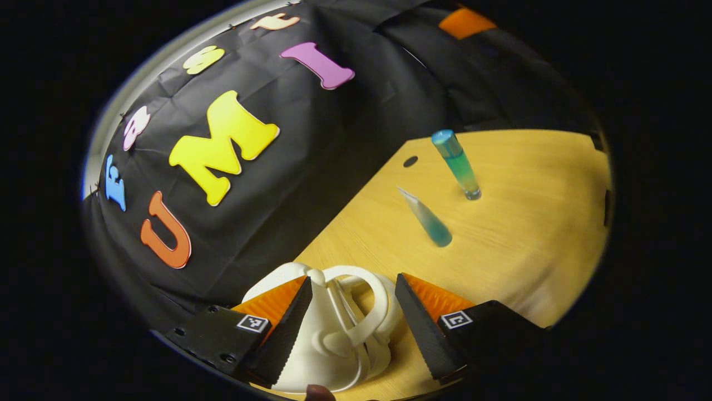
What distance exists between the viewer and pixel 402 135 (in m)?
0.54

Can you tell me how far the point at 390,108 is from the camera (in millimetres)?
508

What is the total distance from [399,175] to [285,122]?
0.34 m

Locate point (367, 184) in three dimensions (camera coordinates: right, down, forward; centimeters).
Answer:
(3.8, -6.0, 52.3)

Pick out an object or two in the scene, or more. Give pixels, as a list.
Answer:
- white suitcase [334, 340]

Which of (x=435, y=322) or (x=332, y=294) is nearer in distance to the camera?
(x=435, y=322)

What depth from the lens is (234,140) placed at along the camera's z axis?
366 millimetres

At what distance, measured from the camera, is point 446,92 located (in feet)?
1.46

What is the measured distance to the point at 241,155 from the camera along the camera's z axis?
0.38 m

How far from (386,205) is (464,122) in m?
0.51

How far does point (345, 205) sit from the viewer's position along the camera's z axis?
20.64 inches

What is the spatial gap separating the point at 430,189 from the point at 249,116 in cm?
49.1

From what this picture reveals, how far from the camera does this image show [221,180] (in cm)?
37.6

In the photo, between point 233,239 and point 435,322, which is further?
point 233,239

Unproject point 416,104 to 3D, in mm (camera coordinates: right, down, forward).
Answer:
(217, -393, 512)

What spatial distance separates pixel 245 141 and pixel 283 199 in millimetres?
214

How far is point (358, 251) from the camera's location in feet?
1.06
